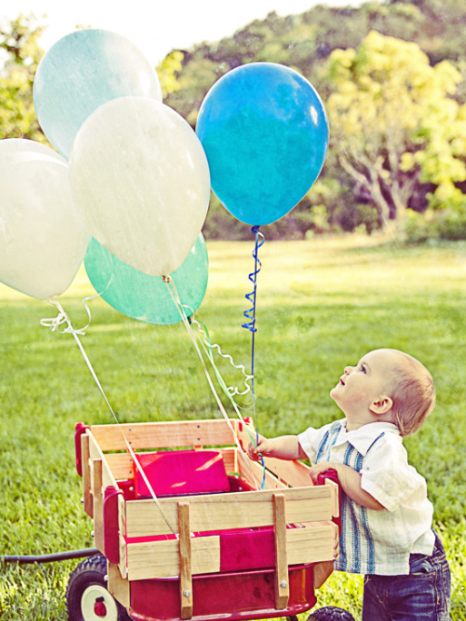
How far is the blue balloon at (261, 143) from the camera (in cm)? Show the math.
Opposite edges: (259, 62), (259, 225)
True span ≈ 34.7 cm
Span in the image = 225 − 62 = 163 px
Focal length ≈ 870 px
Depth = focal length × true span ÷ span in the image = 870 × 34.7 ÷ 163 = 185.2 cm
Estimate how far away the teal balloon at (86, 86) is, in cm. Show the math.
Opposite edges: (39, 125), (147, 59)
True span ≈ 27.9 cm
Span in the image = √((147 − 39)² + (125 − 59)²) = 127 px
Depth = focal length × true span ÷ span in the image = 870 × 27.9 ÷ 127 = 191.1 cm
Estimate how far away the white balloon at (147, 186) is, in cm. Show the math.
Opposite edges: (141, 96), (142, 272)
True span ≈ 33.8 cm
Span in the image = √((142 − 141)² + (272 − 96)²) = 176 px
Depth = focal length × true span ÷ span in the image = 870 × 33.8 ÷ 176 = 167.1 cm
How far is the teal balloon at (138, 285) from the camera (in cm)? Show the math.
Opposite edges: (86, 273), (207, 273)
True span ≈ 29.3 cm
Span in the image = 207 − 86 = 121 px
Depth = focal length × true span ÷ span in the image = 870 × 29.3 ÷ 121 = 210.7 cm
